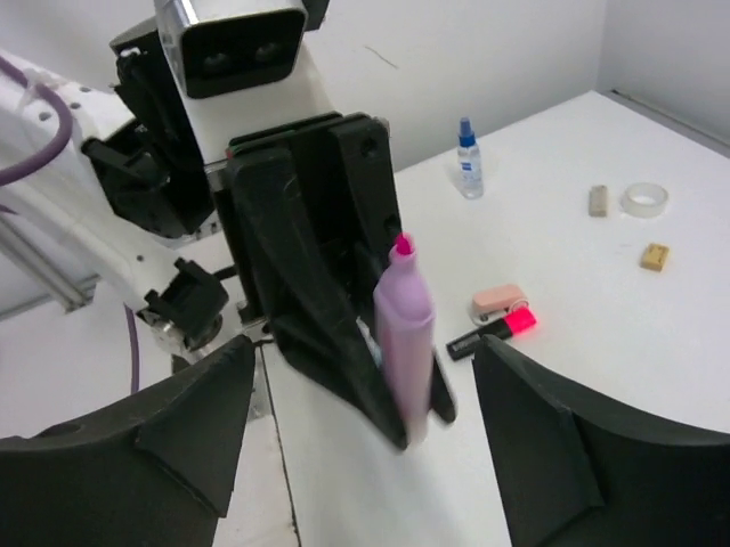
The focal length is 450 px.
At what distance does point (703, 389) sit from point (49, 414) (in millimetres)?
781

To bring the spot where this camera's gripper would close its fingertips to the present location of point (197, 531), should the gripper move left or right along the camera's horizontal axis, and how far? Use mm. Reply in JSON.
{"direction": "left", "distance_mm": 36}

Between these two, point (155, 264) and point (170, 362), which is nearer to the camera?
point (155, 264)

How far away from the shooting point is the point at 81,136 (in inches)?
11.35

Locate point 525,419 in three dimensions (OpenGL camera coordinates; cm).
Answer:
(3.5, -3.2, -10.1)

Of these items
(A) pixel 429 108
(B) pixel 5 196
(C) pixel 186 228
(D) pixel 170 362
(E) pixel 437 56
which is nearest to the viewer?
(C) pixel 186 228

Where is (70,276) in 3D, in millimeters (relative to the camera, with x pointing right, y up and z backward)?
(-508, 0, -751)

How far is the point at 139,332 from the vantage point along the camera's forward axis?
2.213ft

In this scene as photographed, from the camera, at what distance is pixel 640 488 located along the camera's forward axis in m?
0.059

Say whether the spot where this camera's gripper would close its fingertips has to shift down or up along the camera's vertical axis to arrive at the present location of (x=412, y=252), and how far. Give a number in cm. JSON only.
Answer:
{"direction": "up", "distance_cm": 3.0}

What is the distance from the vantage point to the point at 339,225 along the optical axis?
0.202 m

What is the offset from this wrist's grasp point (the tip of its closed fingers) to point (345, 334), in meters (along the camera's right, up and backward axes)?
(-0.008, 0.001, -0.025)

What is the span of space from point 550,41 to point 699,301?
58.3 cm

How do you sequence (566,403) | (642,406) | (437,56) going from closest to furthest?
(566,403)
(642,406)
(437,56)

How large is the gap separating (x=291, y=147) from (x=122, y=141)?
0.558 ft

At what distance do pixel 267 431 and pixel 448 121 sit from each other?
2.169 feet

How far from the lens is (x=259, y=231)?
0.546ft

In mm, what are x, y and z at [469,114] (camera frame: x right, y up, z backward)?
(193, 319, -878)

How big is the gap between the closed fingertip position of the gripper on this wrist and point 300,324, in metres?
0.054

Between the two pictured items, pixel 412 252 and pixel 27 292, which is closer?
pixel 412 252

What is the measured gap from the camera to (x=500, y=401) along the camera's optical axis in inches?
4.75

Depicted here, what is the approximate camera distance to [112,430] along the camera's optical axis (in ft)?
0.240

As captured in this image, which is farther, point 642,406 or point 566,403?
point 642,406

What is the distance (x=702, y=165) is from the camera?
619mm

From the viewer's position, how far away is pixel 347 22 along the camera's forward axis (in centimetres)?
70.6

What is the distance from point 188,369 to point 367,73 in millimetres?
755

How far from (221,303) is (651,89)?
2.691 feet
